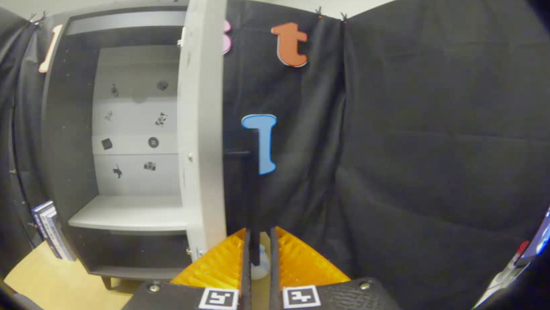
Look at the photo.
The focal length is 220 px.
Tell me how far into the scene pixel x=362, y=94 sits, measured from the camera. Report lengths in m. ~0.960 m
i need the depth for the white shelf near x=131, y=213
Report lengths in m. ~0.480 m
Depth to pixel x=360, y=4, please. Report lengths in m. ~0.899 m
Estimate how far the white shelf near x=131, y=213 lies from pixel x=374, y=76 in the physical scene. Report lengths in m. ~1.118 m
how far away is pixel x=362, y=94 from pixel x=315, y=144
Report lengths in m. ~0.368 m
